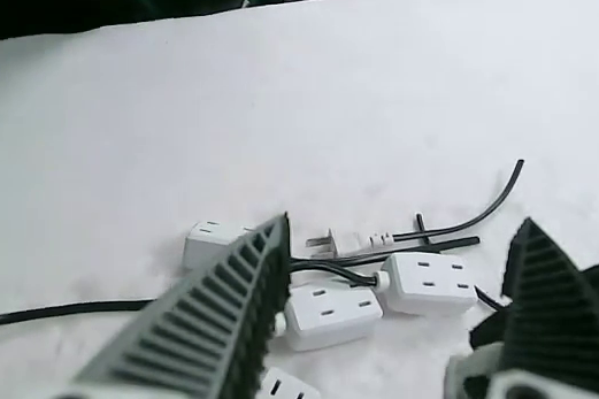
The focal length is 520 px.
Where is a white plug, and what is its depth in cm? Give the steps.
Position in the image: (429, 283)
Endpoints: (428, 253), (428, 314)
Size in pixels = 314 - 253 = 61 px
Physical size ≈ 3.3 cm
Depth = focal length * physical size / size in pixels = 520 * 3.3 / 61 = 28.1 cm
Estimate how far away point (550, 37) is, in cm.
53.1
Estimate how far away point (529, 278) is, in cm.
10.0
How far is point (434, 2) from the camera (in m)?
0.561
